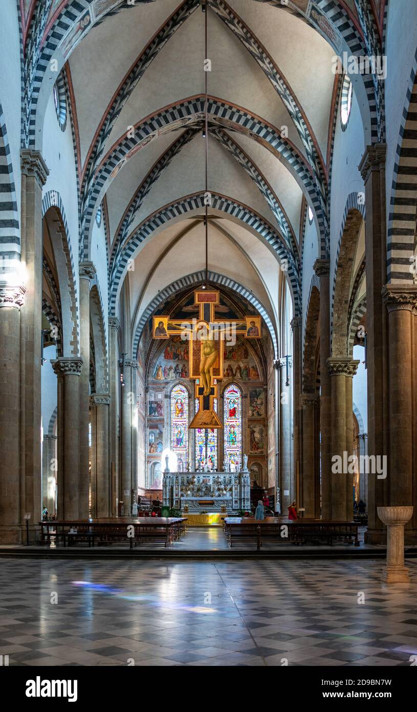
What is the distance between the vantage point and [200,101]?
25.3m

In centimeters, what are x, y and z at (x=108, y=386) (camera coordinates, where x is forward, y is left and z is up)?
(2872, 371, -114)

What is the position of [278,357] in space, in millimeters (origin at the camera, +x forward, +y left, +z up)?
(37562, -3363, -87)

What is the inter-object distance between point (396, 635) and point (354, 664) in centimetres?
117

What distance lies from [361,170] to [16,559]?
10.2 m

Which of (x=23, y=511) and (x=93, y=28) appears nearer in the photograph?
(x=23, y=511)

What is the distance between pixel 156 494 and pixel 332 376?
27.8 meters

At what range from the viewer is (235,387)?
50625 mm

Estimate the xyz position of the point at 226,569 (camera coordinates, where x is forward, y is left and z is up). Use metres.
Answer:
(12.62, -0.30, -3.47)

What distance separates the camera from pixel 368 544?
51.1ft

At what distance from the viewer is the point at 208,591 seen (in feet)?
30.5

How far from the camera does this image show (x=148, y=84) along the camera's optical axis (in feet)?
78.3

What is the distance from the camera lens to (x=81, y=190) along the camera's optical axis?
22.8 m

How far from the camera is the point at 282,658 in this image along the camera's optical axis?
17.1ft

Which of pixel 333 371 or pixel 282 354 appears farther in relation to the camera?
pixel 282 354

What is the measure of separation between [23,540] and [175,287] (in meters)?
26.0

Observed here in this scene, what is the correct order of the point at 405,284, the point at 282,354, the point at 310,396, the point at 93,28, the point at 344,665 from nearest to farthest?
1. the point at 344,665
2. the point at 405,284
3. the point at 93,28
4. the point at 310,396
5. the point at 282,354

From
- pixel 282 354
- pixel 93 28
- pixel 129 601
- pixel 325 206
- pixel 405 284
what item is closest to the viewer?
pixel 129 601

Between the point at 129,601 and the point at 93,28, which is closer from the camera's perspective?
the point at 129,601

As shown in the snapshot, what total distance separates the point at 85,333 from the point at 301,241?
10068mm

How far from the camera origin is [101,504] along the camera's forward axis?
89.2ft

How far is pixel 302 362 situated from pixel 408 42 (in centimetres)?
1581

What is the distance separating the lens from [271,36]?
21094 mm
